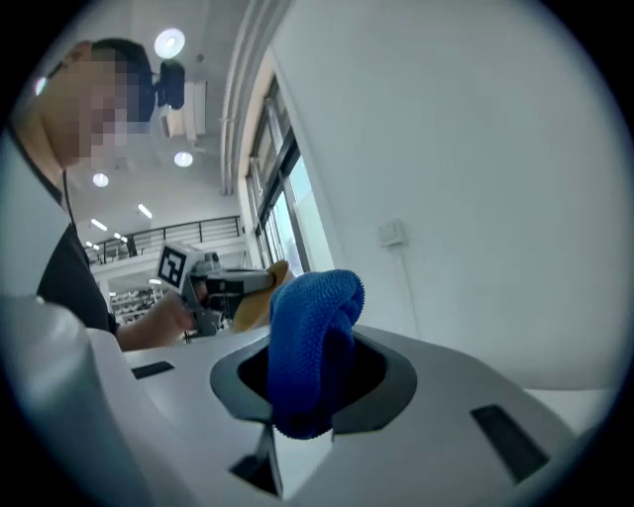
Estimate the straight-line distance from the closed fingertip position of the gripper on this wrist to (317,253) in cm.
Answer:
149.9

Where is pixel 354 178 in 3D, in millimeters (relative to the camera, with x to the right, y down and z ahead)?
(168, -299, 597)

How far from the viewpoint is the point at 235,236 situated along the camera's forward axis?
4.359 metres

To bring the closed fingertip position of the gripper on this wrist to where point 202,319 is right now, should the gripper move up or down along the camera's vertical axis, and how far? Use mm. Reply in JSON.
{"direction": "down", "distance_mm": 51}

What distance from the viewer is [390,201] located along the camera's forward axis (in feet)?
1.578

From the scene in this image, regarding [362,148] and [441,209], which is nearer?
[441,209]

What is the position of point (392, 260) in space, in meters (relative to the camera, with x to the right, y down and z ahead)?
(0.288, 0.047, 0.518)

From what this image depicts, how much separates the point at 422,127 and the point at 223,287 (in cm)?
62.0

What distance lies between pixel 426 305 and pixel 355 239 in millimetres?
387

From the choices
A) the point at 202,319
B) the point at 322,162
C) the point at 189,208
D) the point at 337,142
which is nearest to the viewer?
the point at 202,319

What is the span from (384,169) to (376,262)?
35.6 cm

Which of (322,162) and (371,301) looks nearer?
(371,301)

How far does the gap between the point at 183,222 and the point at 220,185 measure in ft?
5.291

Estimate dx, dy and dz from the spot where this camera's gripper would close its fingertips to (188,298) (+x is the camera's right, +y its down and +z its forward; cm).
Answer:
(-17.4, 1.9, 6.5)

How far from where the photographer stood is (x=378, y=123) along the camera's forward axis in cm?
42.6

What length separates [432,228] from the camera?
37.6 cm

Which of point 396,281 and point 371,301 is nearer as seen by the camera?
point 396,281

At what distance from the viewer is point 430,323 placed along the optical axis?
0.404 m

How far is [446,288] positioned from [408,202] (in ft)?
0.959

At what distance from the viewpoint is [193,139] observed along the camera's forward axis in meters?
2.677

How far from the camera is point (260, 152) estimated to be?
10.323 feet

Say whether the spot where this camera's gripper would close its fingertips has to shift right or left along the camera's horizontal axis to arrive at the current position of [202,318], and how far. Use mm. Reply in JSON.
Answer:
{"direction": "left", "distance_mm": 157}

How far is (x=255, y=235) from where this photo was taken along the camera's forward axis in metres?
3.871

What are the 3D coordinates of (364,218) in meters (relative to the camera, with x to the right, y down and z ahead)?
(0.203, -0.125, 0.598)

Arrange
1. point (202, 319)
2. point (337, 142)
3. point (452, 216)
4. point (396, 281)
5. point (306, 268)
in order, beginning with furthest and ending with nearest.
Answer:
1. point (306, 268)
2. point (337, 142)
3. point (396, 281)
4. point (452, 216)
5. point (202, 319)

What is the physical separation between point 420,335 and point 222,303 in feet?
2.045

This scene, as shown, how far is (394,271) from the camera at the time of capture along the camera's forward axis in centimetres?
51.5
